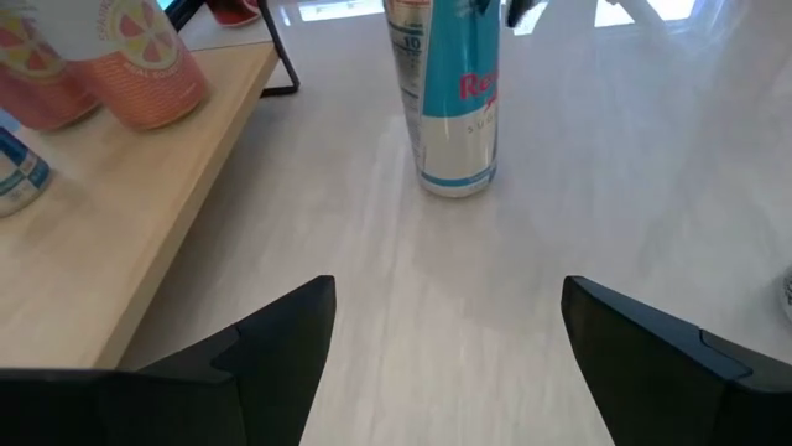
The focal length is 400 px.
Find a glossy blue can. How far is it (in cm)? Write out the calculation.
Pixel: (452, 97)
Edges: (402, 99), (496, 99)
Size in the image = 496 - 402 = 94 px
Real size ≈ 4.8 cm
Depth = focal length · real size / size in the image = 400 · 4.8 / 94 = 20.4 cm
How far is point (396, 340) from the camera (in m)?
0.204
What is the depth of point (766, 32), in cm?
29.7
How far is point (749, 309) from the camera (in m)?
0.184
